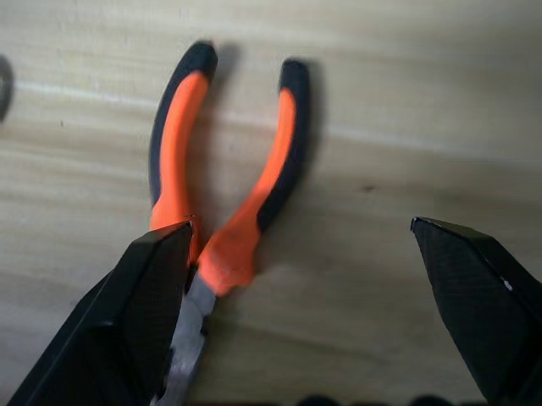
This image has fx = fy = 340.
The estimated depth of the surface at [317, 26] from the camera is 14 centimetres.
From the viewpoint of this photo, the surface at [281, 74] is 14 centimetres away.
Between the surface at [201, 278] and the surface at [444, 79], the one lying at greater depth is the surface at [444, 79].
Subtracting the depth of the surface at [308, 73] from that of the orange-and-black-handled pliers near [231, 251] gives -2 centimetres.
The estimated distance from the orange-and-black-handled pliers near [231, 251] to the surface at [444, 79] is 11 centimetres.
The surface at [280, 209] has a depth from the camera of 13 centimetres.
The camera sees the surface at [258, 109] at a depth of 14 centimetres.
